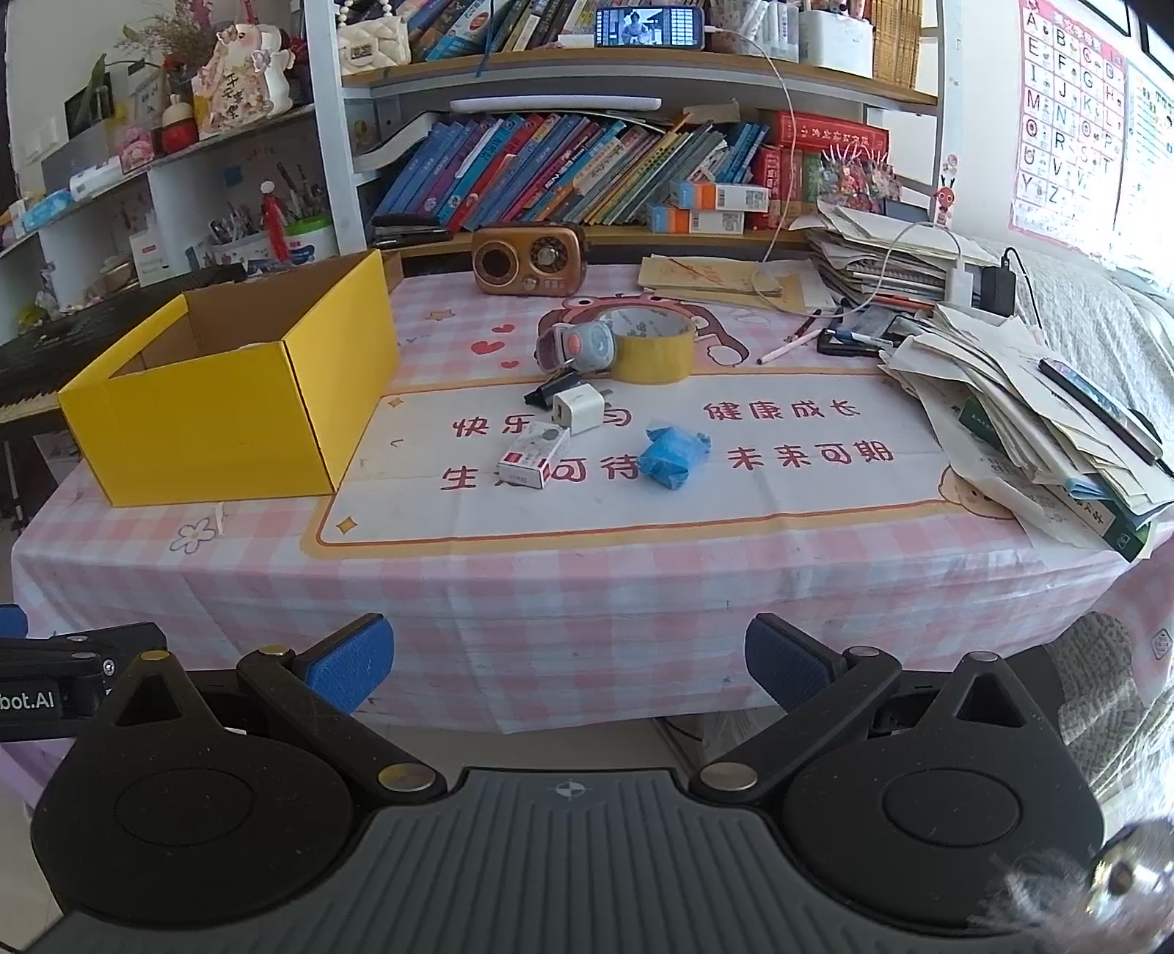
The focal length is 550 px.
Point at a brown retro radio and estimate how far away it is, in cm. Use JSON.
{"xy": [529, 260], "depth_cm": 60.4}
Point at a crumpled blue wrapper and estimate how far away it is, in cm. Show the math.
Position in the image: (671, 454)
Endpoints: (646, 448), (698, 465)
Apparent span = √((698 - 646)² + (465 - 448)²) = 55 px
True span ≈ 3.5 cm
Distance = focal length × true span / apparent span = 550 × 3.5 / 55 = 35.0 cm
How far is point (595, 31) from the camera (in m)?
0.565
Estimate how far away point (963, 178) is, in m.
0.820
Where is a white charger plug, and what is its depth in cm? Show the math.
Position in the image: (577, 412)
Endpoints: (552, 418), (604, 400)
Apparent span = √((604 - 552)² + (418 - 400)²) = 55 px
True span ≈ 4.0 cm
Distance = focal length × true span / apparent span = 550 × 4.0 / 55 = 40.0 cm
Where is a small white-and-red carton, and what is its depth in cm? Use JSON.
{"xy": [534, 454], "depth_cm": 35.4}
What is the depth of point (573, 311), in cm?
59.2
